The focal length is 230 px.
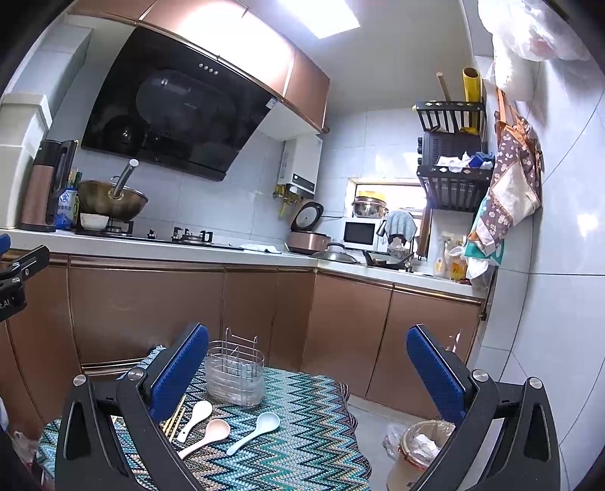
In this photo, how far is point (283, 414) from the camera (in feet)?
1.488

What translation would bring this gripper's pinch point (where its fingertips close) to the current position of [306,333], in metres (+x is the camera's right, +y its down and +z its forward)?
(-0.008, 0.415, 1.199)

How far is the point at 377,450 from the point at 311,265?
1.012 m

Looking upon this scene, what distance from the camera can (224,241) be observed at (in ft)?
4.723

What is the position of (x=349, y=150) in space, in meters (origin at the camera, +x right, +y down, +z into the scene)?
(0.365, -0.936, 1.876)

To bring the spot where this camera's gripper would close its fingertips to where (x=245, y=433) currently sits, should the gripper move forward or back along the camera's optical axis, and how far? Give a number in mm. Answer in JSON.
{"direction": "forward", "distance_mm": 239}

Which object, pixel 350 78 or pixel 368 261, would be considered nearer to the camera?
pixel 368 261

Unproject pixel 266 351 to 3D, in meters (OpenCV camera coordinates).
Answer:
(-0.203, 0.466, 1.071)

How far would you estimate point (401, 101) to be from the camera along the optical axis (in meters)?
1.526

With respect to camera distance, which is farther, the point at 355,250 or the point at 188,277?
the point at 355,250

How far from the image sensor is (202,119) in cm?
89.5

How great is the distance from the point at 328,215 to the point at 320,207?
0.413 feet

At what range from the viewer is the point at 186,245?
0.718 m

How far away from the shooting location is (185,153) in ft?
3.308

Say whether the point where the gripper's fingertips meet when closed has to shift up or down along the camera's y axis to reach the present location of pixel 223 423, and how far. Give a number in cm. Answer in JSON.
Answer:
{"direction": "down", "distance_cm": 29.8}

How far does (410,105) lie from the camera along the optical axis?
60.99 inches

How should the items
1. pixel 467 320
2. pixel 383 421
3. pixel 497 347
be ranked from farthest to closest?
pixel 383 421
pixel 467 320
pixel 497 347

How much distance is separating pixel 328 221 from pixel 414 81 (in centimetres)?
137.5

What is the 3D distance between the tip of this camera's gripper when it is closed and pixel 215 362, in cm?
44.9

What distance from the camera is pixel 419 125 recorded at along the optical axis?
1.537m

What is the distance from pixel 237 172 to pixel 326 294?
3.192ft

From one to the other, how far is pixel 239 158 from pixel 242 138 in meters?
0.298

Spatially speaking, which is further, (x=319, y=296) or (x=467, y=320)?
(x=319, y=296)

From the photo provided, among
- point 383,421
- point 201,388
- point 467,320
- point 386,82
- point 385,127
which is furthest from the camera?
point 385,127

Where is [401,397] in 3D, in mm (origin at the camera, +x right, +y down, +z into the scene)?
(478, 722, 965)

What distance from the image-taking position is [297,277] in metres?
1.187

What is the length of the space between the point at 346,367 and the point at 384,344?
26.3 centimetres
